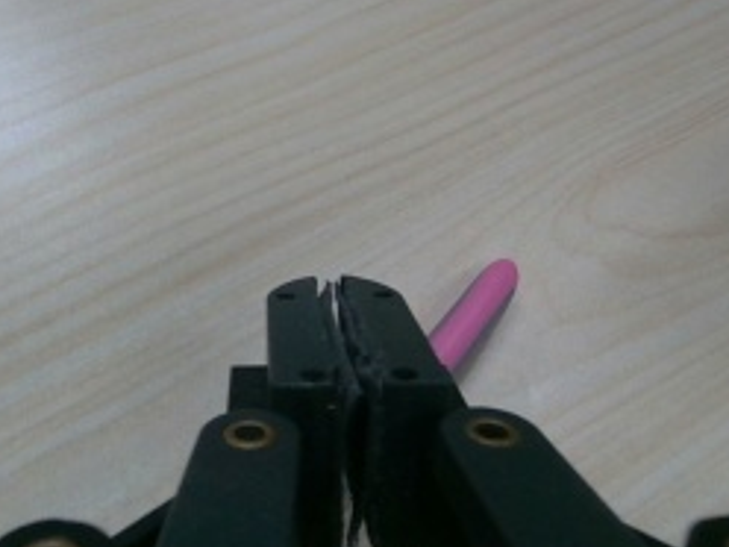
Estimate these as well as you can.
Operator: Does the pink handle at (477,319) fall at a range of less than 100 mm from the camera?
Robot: No.
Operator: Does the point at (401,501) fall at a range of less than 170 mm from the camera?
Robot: Yes.
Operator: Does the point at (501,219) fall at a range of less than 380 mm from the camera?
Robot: Yes.
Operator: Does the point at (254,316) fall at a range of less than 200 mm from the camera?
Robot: Yes.
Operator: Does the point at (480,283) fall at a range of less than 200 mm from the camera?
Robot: Yes.
